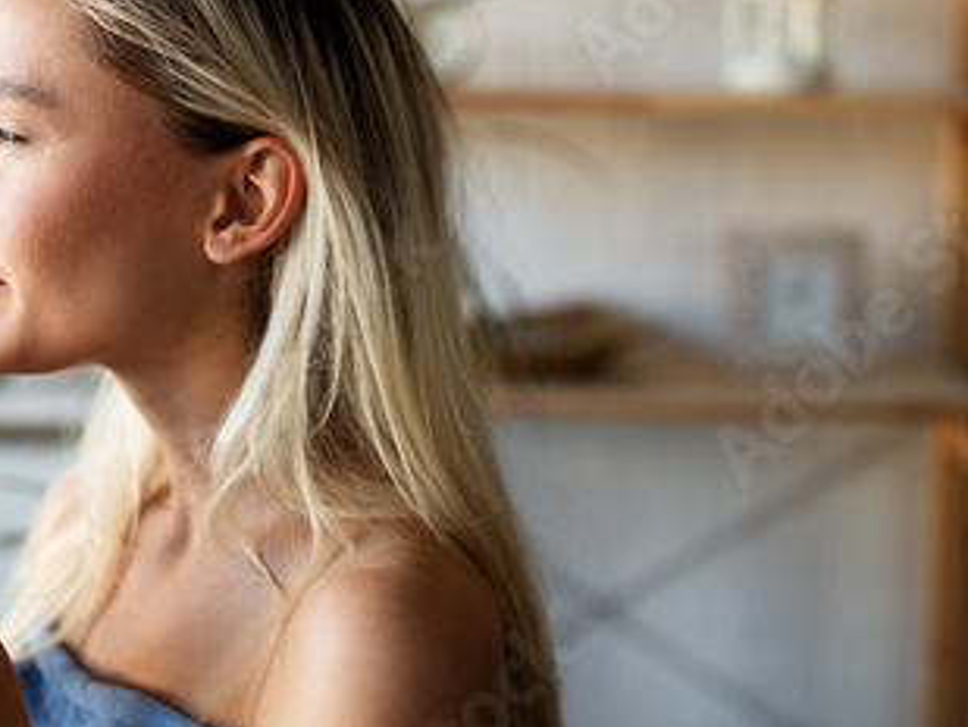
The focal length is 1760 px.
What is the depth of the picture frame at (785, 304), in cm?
264.3
